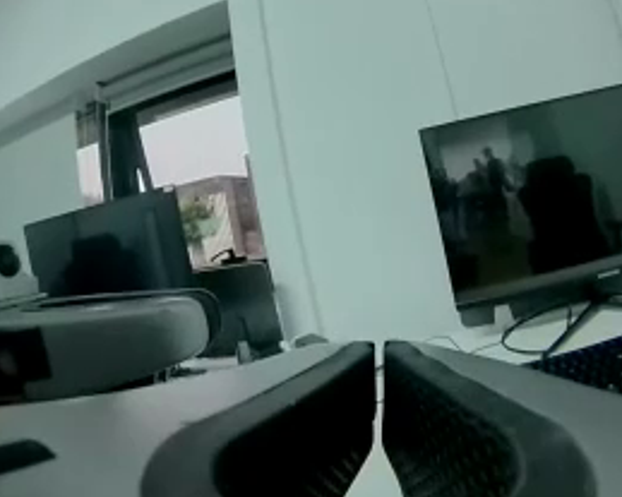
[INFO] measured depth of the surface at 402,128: 87.6 cm
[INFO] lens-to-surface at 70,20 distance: 117.9 cm
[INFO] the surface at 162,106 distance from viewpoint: 141.7 cm
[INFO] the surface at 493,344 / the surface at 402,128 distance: 56.2 cm
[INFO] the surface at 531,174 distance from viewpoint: 59.6 cm
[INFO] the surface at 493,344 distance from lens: 71.0 cm
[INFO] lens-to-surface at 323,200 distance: 97.0 cm
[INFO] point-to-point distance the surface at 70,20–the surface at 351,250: 141.4 cm
